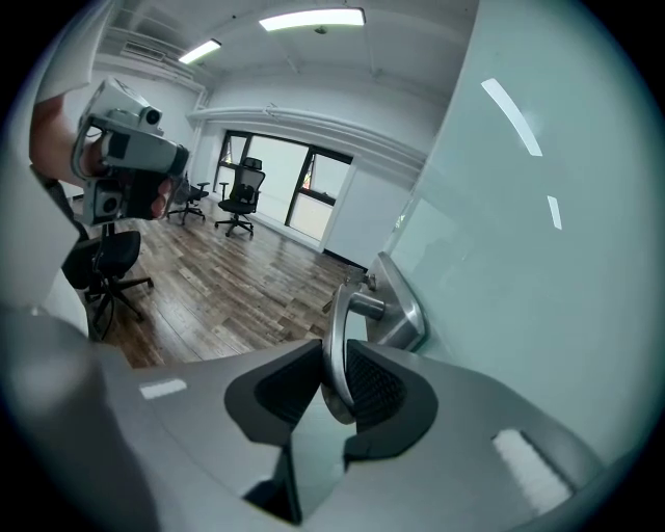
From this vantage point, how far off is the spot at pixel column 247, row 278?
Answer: About 1.42 meters
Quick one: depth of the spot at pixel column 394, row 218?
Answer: About 2.10 meters
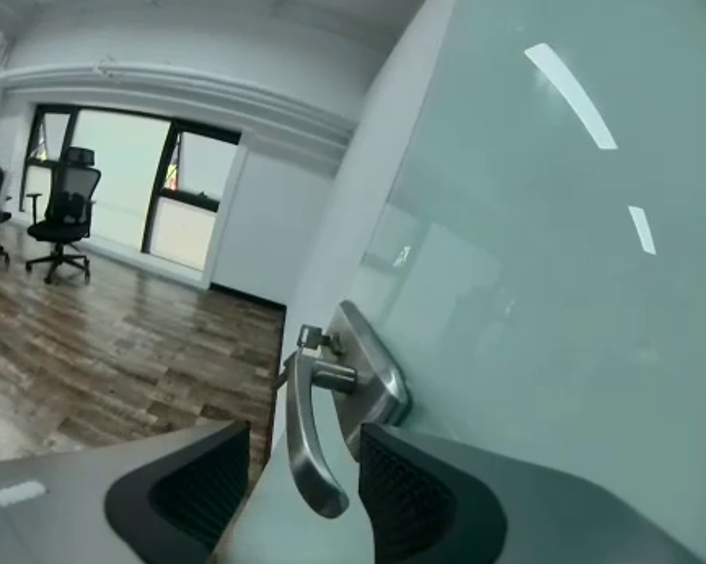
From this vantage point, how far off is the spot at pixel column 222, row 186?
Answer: About 2.12 meters
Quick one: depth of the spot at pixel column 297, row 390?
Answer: About 0.14 meters
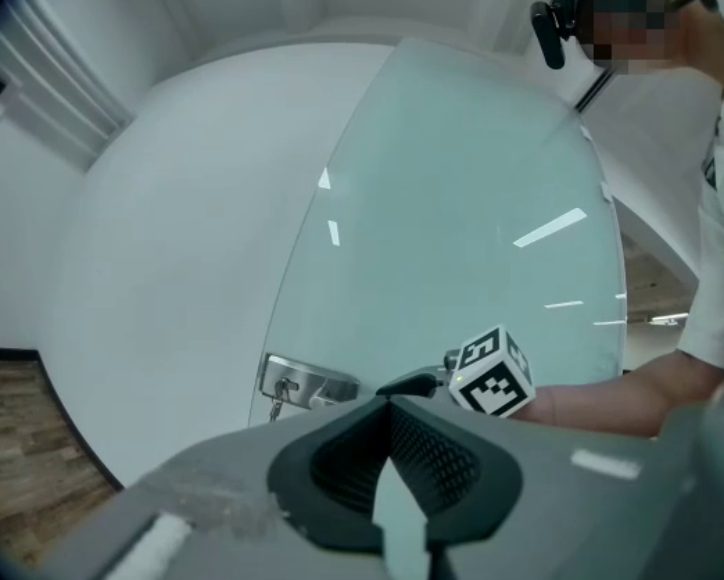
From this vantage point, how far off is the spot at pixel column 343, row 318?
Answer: About 0.37 meters
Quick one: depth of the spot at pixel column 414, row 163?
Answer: About 0.42 meters
